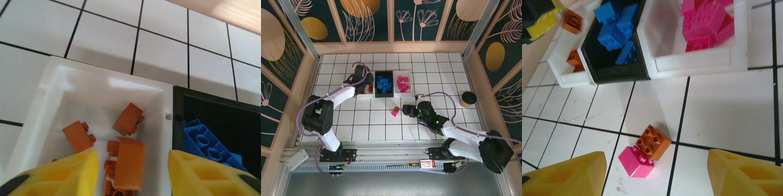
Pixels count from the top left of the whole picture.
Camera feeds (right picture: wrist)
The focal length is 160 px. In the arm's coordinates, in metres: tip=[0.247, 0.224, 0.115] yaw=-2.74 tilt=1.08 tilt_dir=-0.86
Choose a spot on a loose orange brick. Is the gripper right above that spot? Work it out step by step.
Loose orange brick: pixel (652, 142)
Where the gripper would land: (705, 174)
Gap right in the image ~ -0.053 m
Gap up in the image ~ 0.039 m
Image right, in the arm's axes = (cos(yaw), sin(yaw)) = (cos(-2.74), sin(-2.74)) = (-0.920, -0.391)
Image up, in the arm's axes = (-sin(yaw), cos(yaw)) = (0.391, -0.920)
Move = gap right * image right + gap up * image up = -0.053 * (-0.920, -0.391) + 0.039 * (0.391, -0.920) = (0.064, -0.015) m
Goal = tip + move = (0.247, 0.224) + (0.064, -0.015) = (0.311, 0.209) m
Length of the move = sqrt(0.064**2 + (-0.015)**2) = 0.066 m
Lined up (within 0.02 m)? 0.066 >= 0.02, so no
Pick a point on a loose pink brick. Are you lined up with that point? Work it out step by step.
Loose pink brick: pixel (635, 162)
Where the gripper would land: (705, 174)
Gap right in the image ~ -0.070 m
Gap up in the image ~ 0.015 m
Image right, in the arm's axes = (cos(yaw), sin(yaw)) = (cos(-2.74), sin(-2.74)) = (-0.920, -0.391)
Image up, in the arm's axes = (-sin(yaw), cos(yaw)) = (0.391, -0.920)
Move = gap right * image right + gap up * image up = -0.070 * (-0.920, -0.391) + 0.015 * (0.391, -0.920) = (0.070, 0.014) m
Goal = tip + move = (0.247, 0.224) + (0.070, 0.014) = (0.317, 0.238) m
Length of the move = sqrt(0.070**2 + 0.014**2) = 0.071 m
Lined up (within 0.02 m)? 0.071 >= 0.02, so no
